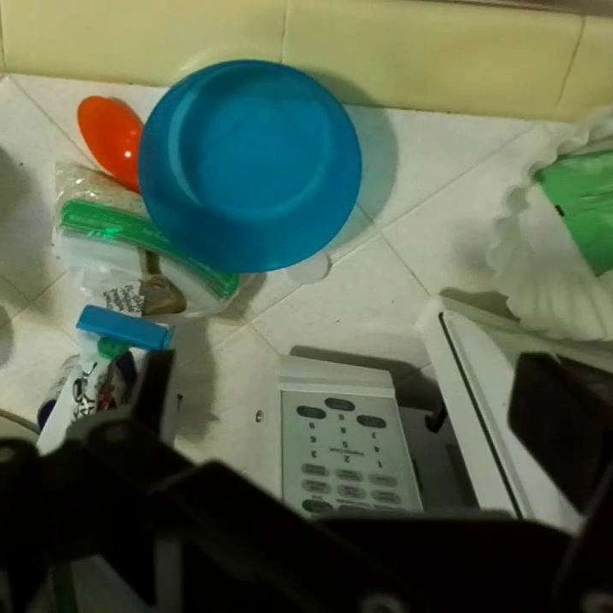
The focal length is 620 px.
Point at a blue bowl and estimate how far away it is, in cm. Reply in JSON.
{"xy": [249, 165], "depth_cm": 37.7}
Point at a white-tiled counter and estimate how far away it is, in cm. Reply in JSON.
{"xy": [457, 162], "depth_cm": 36.9}
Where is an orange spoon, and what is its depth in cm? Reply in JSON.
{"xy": [111, 137], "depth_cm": 36.4}
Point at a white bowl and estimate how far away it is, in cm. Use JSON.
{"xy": [578, 294], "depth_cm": 38.6}
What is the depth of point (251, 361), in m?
0.454
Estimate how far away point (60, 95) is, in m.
0.362
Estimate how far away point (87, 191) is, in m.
0.369
